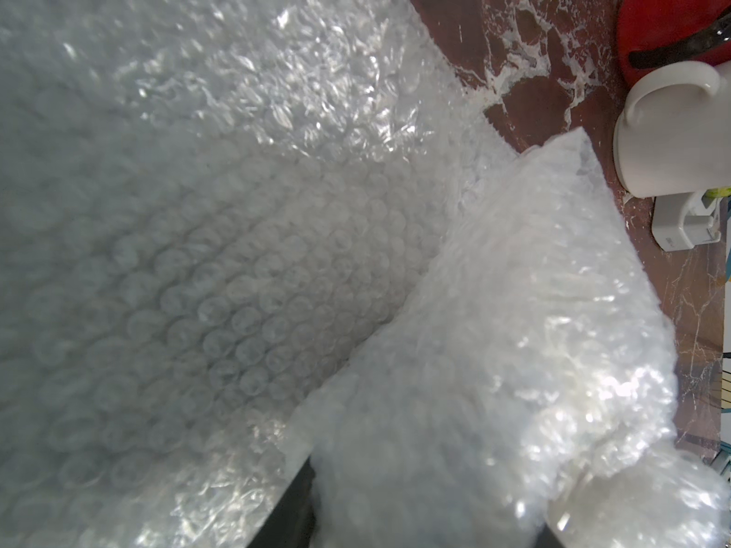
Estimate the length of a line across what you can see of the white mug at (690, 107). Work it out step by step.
Physical size ≈ 9.3 cm
Edge pixels: (684, 61), (701, 190)
Size in pixels = √((701 - 684)² + (190 - 61)²) = 130 px
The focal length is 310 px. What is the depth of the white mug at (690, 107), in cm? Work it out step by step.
Depth = focal length × physical size / size in pixels = 310 × 9.3 / 130 = 22.2 cm
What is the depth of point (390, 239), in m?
0.144
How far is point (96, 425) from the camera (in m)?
0.094
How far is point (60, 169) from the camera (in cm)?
8.6
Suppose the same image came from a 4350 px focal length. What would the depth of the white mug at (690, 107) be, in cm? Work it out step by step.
Depth = focal length × physical size / size in pixels = 4350 × 9.3 / 130 = 311.2 cm
